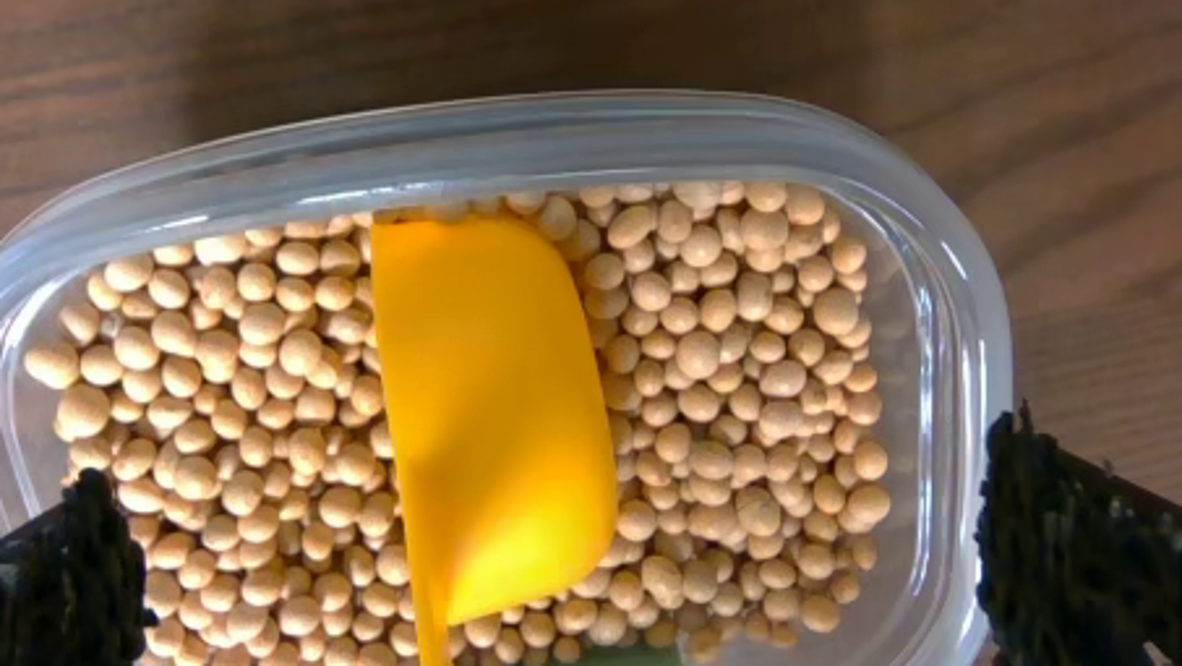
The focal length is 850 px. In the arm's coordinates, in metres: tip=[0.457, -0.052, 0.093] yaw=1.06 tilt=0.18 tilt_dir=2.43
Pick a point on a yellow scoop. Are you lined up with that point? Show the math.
Yellow scoop: at (489, 361)
Spot straight below the gripper: (521, 410)
Error right in the image ≈ -0.005 m
Error up in the image ≈ 0.007 m
Image right, in the arm's axes = (cos(yaw), sin(yaw)) = (cos(1.06), sin(1.06)) = (0.489, 0.872)
Image up, in the arm's axes = (-sin(yaw), cos(yaw)) = (-0.872, 0.489)
Move = error right × image right + error up × image up = -0.005 × (0.489, 0.872) + 0.007 × (-0.872, 0.489) = (-0.009, -0.001) m
Target = tip + move = (0.457, -0.052) + (-0.009, -0.001) = (0.448, -0.053) m
Length of the move = √((-0.009)² + (-0.001)²) = 0.009 m
Lined up (within 0.02 m)? 0.009 < 0.02, so yes
